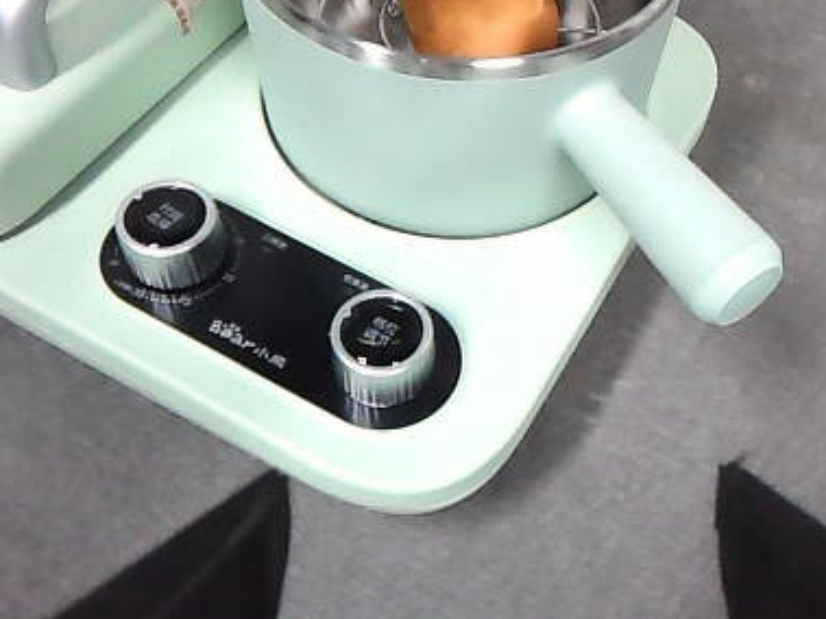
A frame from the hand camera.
Would a 100 millimetres advance of the gripper push its fingertips past the spot where they're even with the steamer handle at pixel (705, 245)? Write 1 for yes and 0 for no.
0
The steamer handle stays put; if you carried the orange-brown potato there, would you move it right or left across the image?
Right
Toward the steamer handle in the image: is the orange-brown potato moved up or down?
Down
